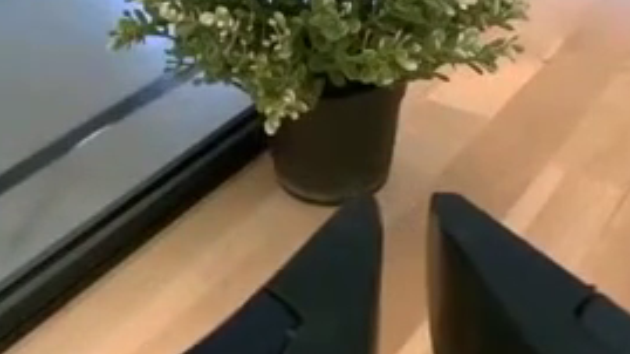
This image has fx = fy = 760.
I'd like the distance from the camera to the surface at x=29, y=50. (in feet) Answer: 7.7 ft
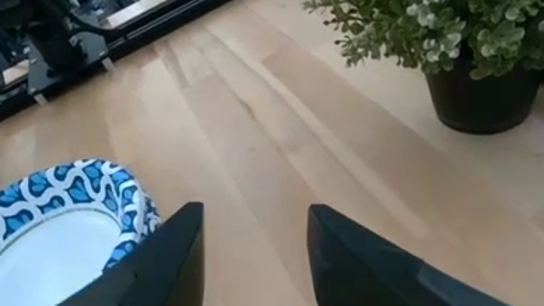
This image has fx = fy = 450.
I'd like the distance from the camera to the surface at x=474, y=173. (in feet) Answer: 1.1 ft
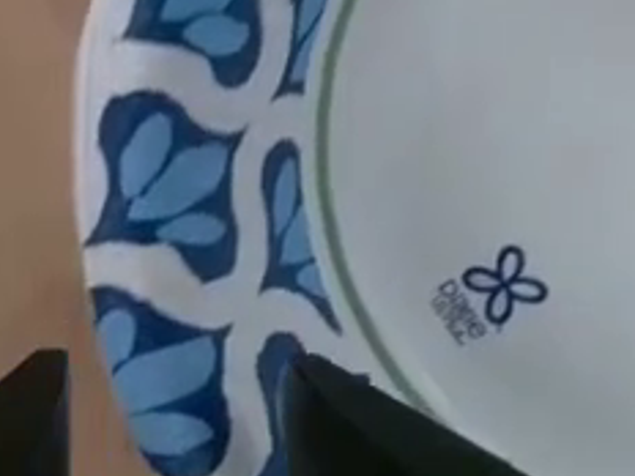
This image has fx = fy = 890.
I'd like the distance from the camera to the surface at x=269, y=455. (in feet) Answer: 0.4 ft
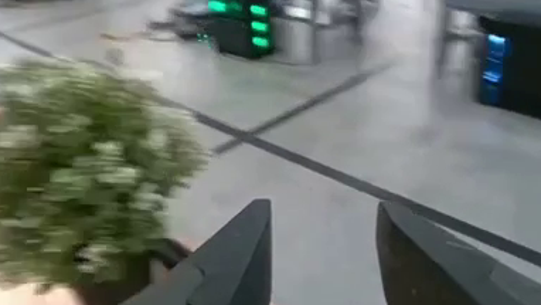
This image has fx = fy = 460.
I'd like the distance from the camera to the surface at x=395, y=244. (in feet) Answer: 0.3 ft
